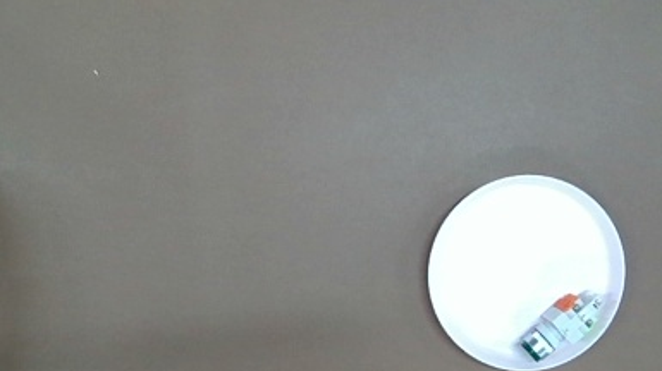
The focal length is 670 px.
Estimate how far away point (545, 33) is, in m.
0.62
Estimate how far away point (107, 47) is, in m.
0.62
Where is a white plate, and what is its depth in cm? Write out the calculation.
Position in the image: (528, 239)
Edge pixels: (429, 273), (625, 273)
Size in the image = 625 − 429 = 196 px
Actual size ≈ 18.5 cm
Depth = focal length × actual size / size in the image = 670 × 18.5 / 196 = 63.2 cm
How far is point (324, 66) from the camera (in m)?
0.62
